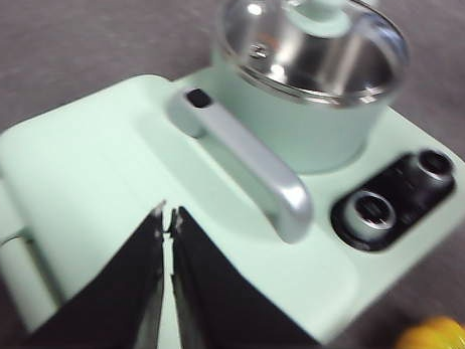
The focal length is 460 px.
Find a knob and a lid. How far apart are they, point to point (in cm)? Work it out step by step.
Knob: at (369, 215), depth ≈ 34.1 cm
Lid: at (312, 42), depth ≈ 36.2 cm
Difference in the image plane ≈ 13.7 cm
Depth difference = 36.2 - 34.1 = 2.1 cm
Total distance = sqrt(difference in the image plane^2 + depth difference^2) = sqrt(13.7^2 + 2.1^2) = 13.9 cm
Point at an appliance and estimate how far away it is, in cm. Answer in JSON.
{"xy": [323, 233], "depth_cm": 31.3}
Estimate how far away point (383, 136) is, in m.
0.429
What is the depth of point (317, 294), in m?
0.284
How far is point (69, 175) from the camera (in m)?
0.336
